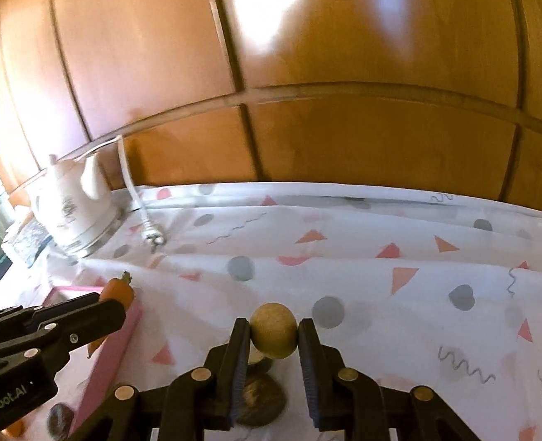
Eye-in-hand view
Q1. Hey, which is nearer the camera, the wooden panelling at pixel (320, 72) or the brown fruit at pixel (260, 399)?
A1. brown fruit

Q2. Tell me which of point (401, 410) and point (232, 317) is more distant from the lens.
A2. point (232, 317)

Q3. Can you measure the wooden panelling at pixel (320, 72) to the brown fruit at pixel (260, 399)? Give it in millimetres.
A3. 332

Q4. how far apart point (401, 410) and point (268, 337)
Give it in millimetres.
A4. 67

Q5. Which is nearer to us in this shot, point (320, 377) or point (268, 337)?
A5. point (320, 377)

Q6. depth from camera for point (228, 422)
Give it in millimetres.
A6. 56

